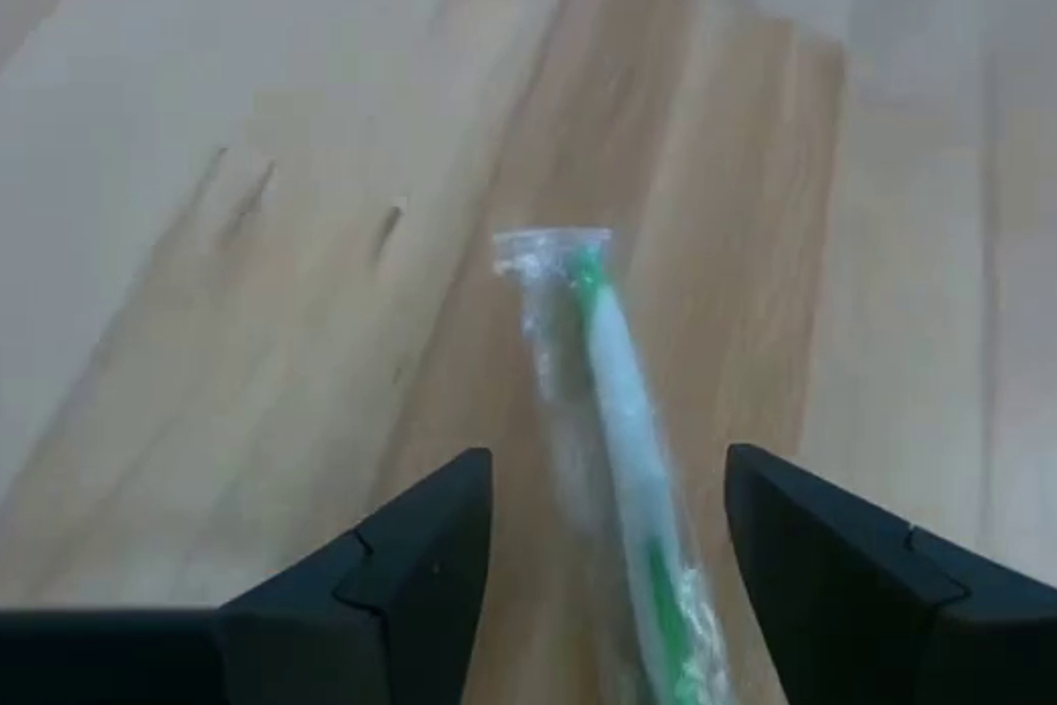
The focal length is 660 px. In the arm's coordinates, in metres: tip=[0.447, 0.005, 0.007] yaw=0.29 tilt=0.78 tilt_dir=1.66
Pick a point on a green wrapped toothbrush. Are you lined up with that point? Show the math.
Green wrapped toothbrush: pixel (626, 424)
Spot straight below the gripper: (596, 489)
Error right in the picture ~ 0.006 m
Error up in the picture ~ 0.012 m
Picture right, in the arm's axes = (cos(yaw), sin(yaw)) = (cos(0.29), sin(0.29)) = (0.958, 0.286)
Picture up, in the arm's axes = (-sin(yaw), cos(yaw)) = (-0.286, 0.958)
Move = error right * picture right + error up * picture up = 0.006 * (0.958, 0.286) + 0.012 * (-0.286, 0.958) = (0.002, 0.013) m
Target = tip + move = (0.447, 0.005) + (0.002, 0.013) = (0.449, 0.018) m
Length of the move = sqrt(0.002**2 + 0.013**2) = 0.013 m
Lined up (within 0.02 m)? 0.013 < 0.02, so yes
